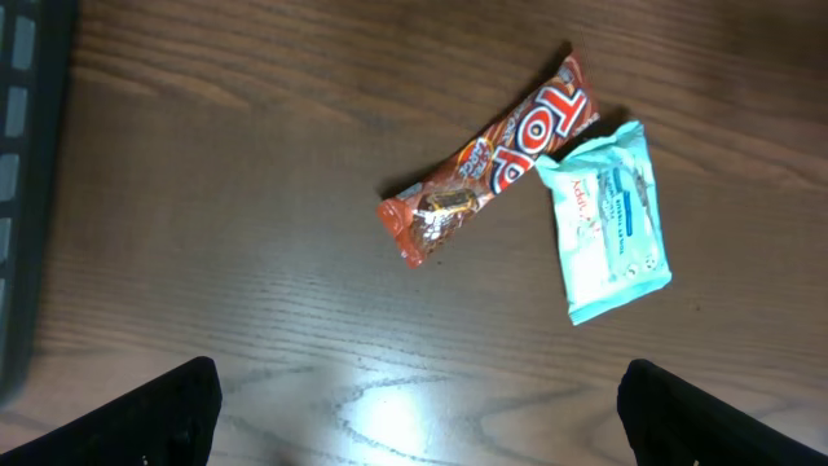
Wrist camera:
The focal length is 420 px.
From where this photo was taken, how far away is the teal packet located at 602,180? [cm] 27.9 cm.
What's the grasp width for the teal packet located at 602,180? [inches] 2.8 in.
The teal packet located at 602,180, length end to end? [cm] 12.0 cm.
